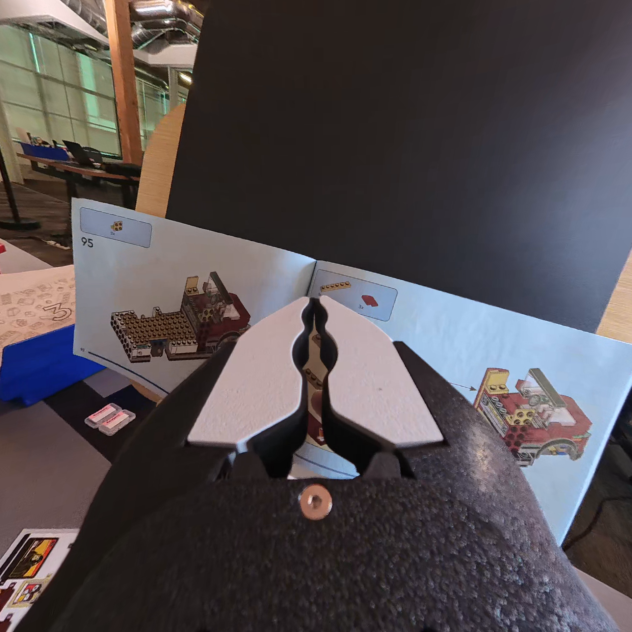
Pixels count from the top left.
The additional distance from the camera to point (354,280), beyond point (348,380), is 7.2cm.
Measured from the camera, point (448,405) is 7.2cm away.
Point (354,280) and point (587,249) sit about 12.4cm from each other.
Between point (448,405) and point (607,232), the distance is 15.1cm.
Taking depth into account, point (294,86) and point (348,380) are 18.6cm apart.
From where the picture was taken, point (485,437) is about 6.4cm away.
